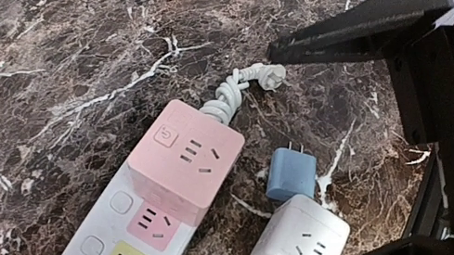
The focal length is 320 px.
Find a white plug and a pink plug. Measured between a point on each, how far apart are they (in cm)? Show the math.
White plug: at (303, 240), depth ≈ 23.2 cm
Pink plug: at (180, 163), depth ≈ 19.5 cm
Gap in the image plane ≈ 10.1 cm
Depth gap = 23.2 − 19.5 = 3.7 cm
Distance = √(gap in the image plane² + depth gap²) = √(10.1² + 3.7²) = 10.8 cm
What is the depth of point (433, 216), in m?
0.348
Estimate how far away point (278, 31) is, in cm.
39.4
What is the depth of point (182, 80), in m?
0.326
